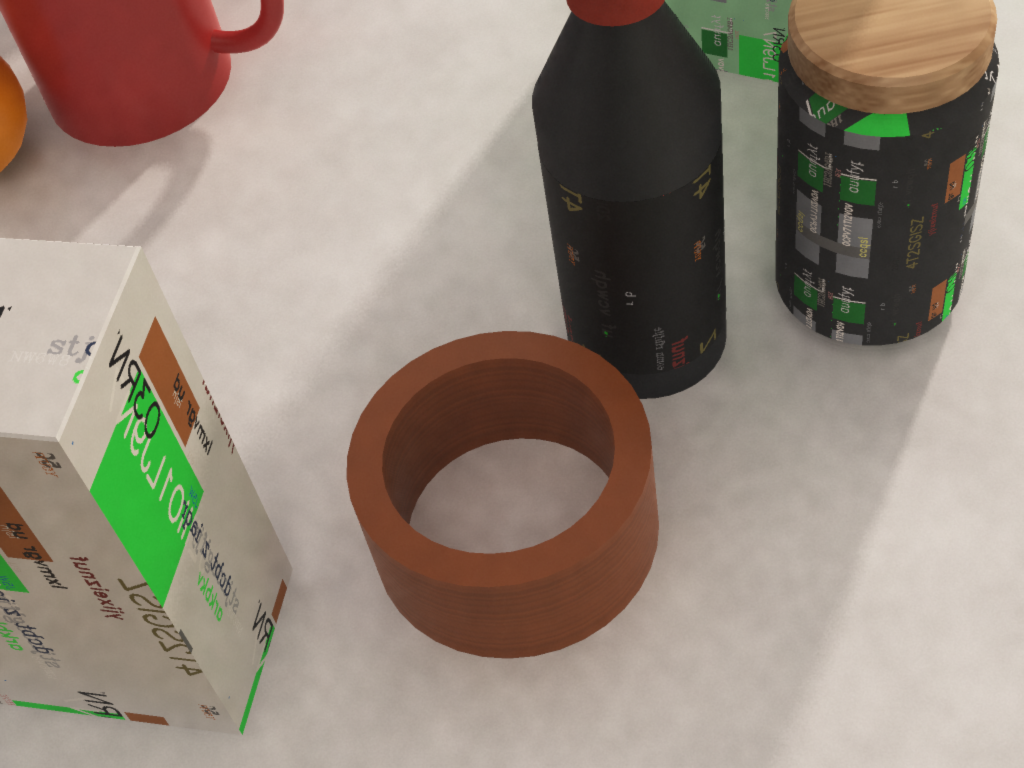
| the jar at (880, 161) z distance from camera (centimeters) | 49.1 |
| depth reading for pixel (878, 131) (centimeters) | 48.3 |
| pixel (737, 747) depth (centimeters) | 48.8 |
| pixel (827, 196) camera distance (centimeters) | 51.4 |
